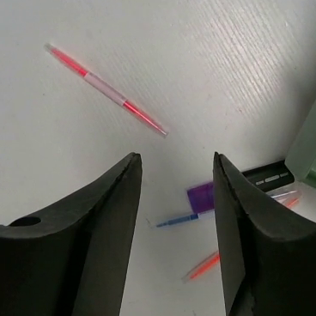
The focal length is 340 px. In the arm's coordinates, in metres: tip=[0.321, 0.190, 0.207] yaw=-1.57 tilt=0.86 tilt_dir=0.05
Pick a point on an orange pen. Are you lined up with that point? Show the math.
Orange pen: pixel (203, 265)
Where the gripper would land, going straight down: (195, 135)
Gap right in the image ≈ 0.009 m
Gap up in the image ≈ -0.137 m
Image right, in the arm's axes = (cos(yaw), sin(yaw)) = (cos(-1.57), sin(-1.57)) = (0.001, -1.000)
Image up, in the arm's axes = (-sin(yaw), cos(yaw)) = (1.000, 0.001)
Move = gap right · image right + gap up · image up = 0.009 · (0.001, -1.000) + (-0.137) · (1.000, 0.001) = (-0.137, -0.009) m
New position = tip + move = (0.321, 0.190) + (-0.137, -0.009) = (0.184, 0.181) m
Length of the move = √((-0.137)² + (-0.009)²) = 0.137 m
Lined up (within 0.02 m)? 0.137 ≥ 0.02, so no
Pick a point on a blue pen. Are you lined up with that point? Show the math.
Blue pen: pixel (178, 219)
Where the gripper would land, going straight down: (195, 135)
Gap right in the image ≈ -0.018 m
Gap up in the image ≈ -0.087 m
Image right, in the arm's axes = (cos(yaw), sin(yaw)) = (cos(-1.57), sin(-1.57)) = (0.001, -1.000)
Image up, in the arm's axes = (-sin(yaw), cos(yaw)) = (1.000, 0.001)
Move = gap right · image right + gap up · image up = -0.018 · (0.001, -1.000) + (-0.087) · (1.000, 0.001) = (-0.087, 0.018) m
New position = tip + move = (0.321, 0.190) + (-0.087, 0.018) = (0.234, 0.208) m
Length of the move = √((-0.087)² + 0.018²) = 0.089 m
Lined up (within 0.02 m)? 0.089 ≥ 0.02, so no
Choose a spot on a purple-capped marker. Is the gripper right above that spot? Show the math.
Purple-capped marker: pixel (201, 195)
Where the gripper would land, going straight down: (195, 135)
Gap right in the image ≈ 0.006 m
Gap up in the image ≈ -0.059 m
Image right, in the arm's axes = (cos(yaw), sin(yaw)) = (cos(-1.57), sin(-1.57)) = (0.001, -1.000)
Image up, in the arm's axes = (-sin(yaw), cos(yaw)) = (1.000, 0.001)
Move = gap right · image right + gap up · image up = 0.006 · (0.001, -1.000) + (-0.059) · (1.000, 0.001) = (-0.059, -0.006) m
New position = tip + move = (0.321, 0.190) + (-0.059, -0.006) = (0.262, 0.184) m
Length of the move = √((-0.059)² + (-0.006)²) = 0.059 m
Lined up (within 0.02 m)? 0.059 ≥ 0.02, so no
